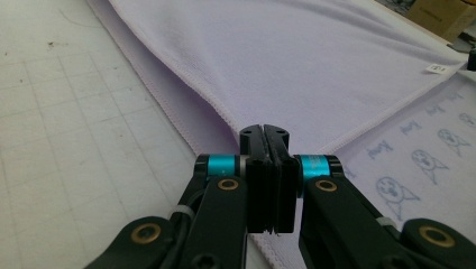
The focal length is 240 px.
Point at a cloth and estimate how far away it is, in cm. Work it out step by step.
Pixel: (307, 66)
Opposite edges: (96, 12), (395, 118)
Apparent span = sqrt((395 - 96)^2 + (118 - 12)^2) = 317 px
True span: about 28.5 cm
Distance from the camera = focal length * true span / apparent span = 240 * 28.5 / 317 = 21.6 cm
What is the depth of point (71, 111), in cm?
14.6
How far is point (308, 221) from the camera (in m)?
0.073
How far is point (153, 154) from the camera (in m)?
0.139
